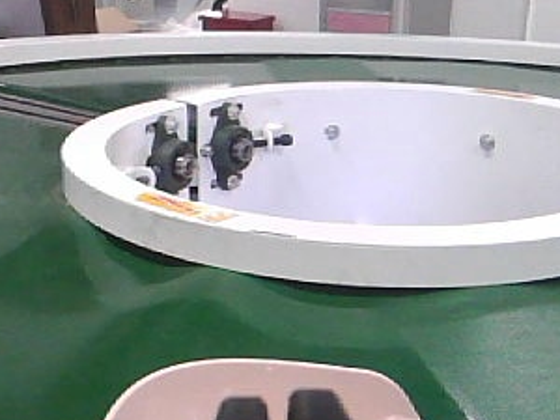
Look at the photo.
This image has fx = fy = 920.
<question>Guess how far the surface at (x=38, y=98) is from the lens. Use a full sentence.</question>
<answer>The depth of the surface at (x=38, y=98) is 50.3 inches.</answer>
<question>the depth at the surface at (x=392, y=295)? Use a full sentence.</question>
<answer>The surface at (x=392, y=295) lies at roughly 24.7 inches from the camera.</answer>
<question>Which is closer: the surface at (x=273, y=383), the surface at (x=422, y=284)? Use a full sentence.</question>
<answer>In the depth comparison of the surface at (x=273, y=383) and the surface at (x=422, y=284), the closer one is the surface at (x=273, y=383).</answer>
